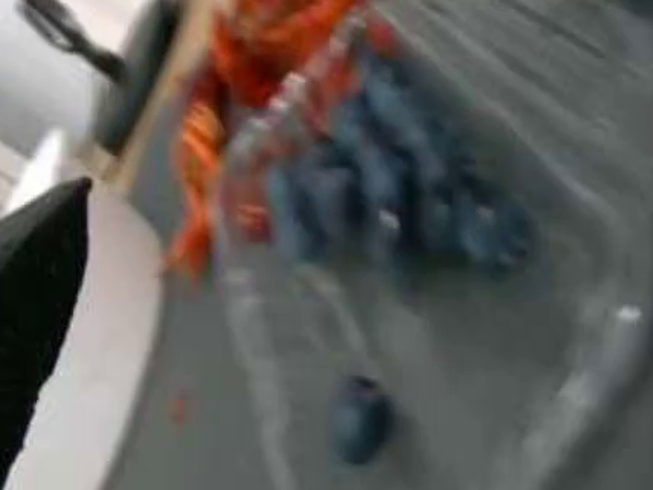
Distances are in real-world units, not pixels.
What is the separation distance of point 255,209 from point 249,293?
3.5cm

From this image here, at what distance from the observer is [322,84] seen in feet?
1.169

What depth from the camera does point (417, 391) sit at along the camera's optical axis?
251 mm

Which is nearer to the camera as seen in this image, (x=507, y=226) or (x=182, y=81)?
(x=507, y=226)

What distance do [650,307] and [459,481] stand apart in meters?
0.068

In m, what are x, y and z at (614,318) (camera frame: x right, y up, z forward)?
(0.075, -0.014, 0.194)

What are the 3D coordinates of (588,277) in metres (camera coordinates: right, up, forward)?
(0.072, -0.007, 0.206)

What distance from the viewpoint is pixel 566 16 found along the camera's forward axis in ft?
0.826

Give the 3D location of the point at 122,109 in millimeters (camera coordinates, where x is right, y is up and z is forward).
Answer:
(-216, 108, 785)

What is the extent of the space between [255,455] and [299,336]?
0.139 feet

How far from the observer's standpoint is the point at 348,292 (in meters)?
0.309

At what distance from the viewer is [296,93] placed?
371 mm

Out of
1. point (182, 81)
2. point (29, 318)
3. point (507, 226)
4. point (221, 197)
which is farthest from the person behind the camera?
point (182, 81)

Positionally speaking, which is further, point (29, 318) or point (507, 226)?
point (507, 226)

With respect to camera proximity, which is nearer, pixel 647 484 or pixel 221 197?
pixel 647 484

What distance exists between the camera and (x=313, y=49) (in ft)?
1.252

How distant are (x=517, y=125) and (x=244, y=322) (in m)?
0.177

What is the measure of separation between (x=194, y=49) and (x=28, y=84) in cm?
54.5

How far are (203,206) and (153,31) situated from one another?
377 mm

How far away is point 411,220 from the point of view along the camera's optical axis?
0.831ft

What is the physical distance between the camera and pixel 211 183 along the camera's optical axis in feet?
1.521

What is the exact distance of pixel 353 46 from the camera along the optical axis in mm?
345

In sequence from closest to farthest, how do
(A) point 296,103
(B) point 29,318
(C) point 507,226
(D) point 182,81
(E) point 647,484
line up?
(B) point 29,318
(E) point 647,484
(C) point 507,226
(A) point 296,103
(D) point 182,81
